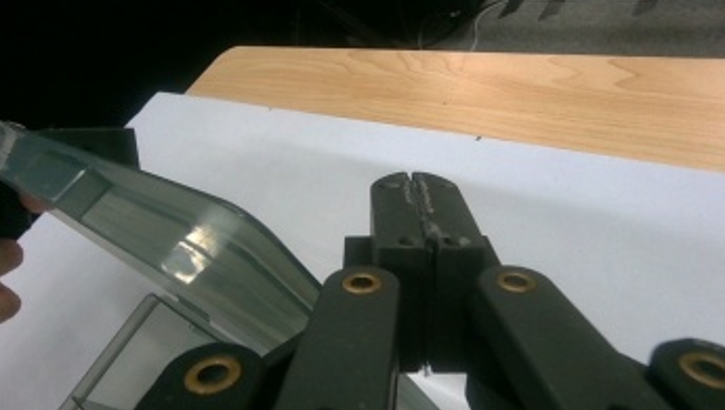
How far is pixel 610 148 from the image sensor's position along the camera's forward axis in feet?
0.863

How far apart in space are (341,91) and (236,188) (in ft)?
0.429

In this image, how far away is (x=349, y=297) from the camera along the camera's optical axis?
2.83 inches

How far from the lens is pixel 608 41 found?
47.66 inches

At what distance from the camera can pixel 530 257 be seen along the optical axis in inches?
8.70

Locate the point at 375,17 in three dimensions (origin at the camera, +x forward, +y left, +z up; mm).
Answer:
(1386, -39, 559)

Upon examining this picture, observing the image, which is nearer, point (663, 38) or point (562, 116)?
point (562, 116)

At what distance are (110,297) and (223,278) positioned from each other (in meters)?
0.303

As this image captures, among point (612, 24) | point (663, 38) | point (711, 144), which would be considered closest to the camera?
point (711, 144)

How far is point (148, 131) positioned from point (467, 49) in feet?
3.842

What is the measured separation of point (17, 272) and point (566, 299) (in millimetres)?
492

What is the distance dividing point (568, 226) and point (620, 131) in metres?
0.087

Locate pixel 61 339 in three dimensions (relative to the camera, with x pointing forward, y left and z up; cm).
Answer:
(33.4, 21.8, -9.8)

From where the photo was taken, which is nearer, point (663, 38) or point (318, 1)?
point (663, 38)

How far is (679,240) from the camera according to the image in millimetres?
195

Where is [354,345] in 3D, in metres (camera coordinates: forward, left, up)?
(0.060, 0.001, -0.019)

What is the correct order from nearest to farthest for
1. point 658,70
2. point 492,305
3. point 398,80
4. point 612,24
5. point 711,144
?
point 492,305 < point 711,144 < point 658,70 < point 398,80 < point 612,24

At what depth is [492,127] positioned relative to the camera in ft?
1.022

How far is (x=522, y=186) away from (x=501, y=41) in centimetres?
129.2

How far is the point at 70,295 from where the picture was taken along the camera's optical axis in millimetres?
363

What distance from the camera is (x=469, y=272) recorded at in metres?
0.082

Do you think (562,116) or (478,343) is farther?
(562,116)

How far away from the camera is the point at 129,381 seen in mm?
252
